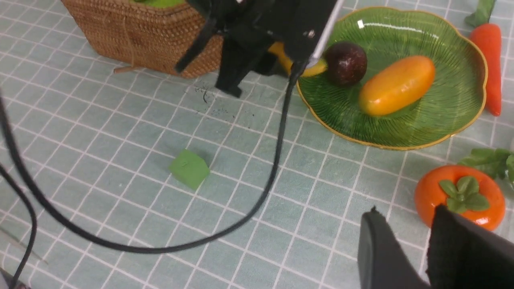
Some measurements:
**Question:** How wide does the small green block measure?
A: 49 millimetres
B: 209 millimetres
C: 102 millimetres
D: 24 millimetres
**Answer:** A

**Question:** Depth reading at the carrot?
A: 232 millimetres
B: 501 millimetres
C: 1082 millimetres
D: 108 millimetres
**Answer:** B

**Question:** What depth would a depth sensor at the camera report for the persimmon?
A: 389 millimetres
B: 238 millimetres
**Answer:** A

